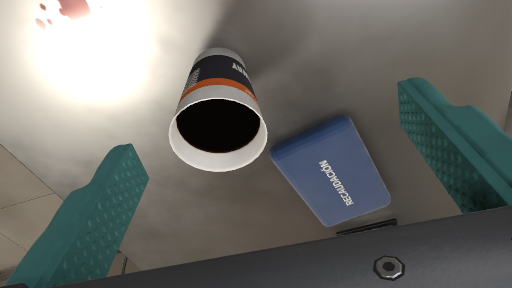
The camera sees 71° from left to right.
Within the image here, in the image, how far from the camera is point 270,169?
1.617 ft

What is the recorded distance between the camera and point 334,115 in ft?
1.434

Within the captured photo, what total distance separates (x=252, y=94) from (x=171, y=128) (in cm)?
7.6

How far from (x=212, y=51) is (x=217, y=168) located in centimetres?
11.7

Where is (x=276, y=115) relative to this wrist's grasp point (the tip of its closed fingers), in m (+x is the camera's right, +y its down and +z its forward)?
(0.021, -0.030, 0.278)

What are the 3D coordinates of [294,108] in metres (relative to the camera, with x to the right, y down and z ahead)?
(0.045, -0.042, 0.425)

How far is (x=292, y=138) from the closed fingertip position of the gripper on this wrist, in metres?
0.292

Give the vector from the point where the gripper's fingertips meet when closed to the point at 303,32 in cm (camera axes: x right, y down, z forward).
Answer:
(4.4, -10.7, 20.9)

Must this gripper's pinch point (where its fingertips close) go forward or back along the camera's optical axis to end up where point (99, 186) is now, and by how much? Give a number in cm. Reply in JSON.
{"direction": "back", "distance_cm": 2.3}

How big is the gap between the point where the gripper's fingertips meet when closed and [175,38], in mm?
241

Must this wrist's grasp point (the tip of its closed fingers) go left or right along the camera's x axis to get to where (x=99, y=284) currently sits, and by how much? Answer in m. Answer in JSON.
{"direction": "left", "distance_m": 0.033}

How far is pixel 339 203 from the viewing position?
20.23 inches

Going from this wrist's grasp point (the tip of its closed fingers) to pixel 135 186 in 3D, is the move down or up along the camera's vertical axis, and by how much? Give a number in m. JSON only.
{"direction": "down", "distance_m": 0.022}

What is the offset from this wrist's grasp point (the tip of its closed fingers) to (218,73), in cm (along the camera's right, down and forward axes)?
(-3.6, -5.7, 16.2)

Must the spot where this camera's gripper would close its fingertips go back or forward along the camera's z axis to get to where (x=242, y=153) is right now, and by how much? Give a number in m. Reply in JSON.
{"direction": "forward", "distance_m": 0.186}

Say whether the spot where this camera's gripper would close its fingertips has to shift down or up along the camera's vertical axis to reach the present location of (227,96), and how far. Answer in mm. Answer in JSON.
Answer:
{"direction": "up", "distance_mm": 33}

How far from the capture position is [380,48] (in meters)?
0.380

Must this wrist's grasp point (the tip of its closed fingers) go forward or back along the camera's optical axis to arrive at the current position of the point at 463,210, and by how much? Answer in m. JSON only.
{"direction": "back", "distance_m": 0.052}

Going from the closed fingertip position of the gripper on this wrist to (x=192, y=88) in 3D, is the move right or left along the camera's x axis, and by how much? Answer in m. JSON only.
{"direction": "left", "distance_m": 0.056}

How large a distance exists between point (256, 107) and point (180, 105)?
0.063 metres
